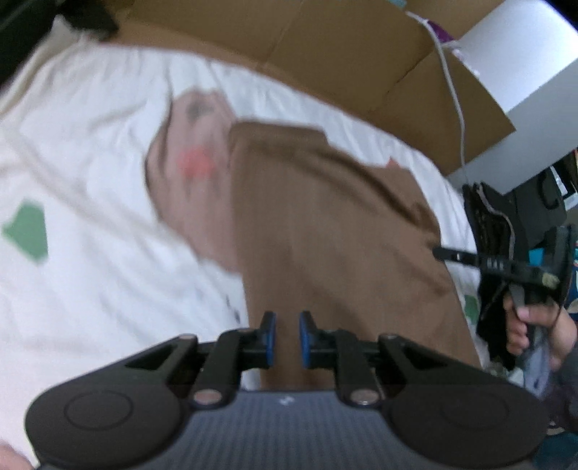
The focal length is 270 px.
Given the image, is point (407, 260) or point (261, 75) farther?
point (261, 75)

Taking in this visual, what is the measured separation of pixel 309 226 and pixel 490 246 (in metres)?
0.35

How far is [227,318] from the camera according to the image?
0.580 feet

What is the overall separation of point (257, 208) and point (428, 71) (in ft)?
1.32

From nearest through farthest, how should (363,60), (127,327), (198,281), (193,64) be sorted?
(127,327)
(198,281)
(193,64)
(363,60)

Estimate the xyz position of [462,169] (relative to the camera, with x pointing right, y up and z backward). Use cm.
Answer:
(38.2, 18.5, -47.1)

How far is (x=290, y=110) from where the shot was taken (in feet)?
1.03

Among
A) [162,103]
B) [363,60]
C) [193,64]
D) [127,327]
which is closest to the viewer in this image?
[127,327]

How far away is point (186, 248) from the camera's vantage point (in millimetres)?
182

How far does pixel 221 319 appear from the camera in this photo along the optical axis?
0.17 meters

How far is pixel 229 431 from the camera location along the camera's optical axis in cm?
4.5

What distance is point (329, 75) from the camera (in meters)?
0.39

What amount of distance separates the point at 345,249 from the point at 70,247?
0.740ft

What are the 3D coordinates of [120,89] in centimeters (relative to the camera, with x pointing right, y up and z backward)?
(-17.4, 17.1, -19.9)

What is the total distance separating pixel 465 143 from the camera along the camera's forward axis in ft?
1.34

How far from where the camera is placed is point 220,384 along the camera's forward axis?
64mm

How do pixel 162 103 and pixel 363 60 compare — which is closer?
pixel 162 103

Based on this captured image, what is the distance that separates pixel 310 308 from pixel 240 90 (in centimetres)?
27.4

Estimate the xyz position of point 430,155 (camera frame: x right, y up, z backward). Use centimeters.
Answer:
(30.6, 21.0, -48.3)

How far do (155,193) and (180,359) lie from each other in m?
0.15

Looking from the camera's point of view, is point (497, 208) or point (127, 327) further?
point (497, 208)

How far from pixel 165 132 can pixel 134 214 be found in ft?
0.30

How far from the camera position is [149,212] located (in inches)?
6.96
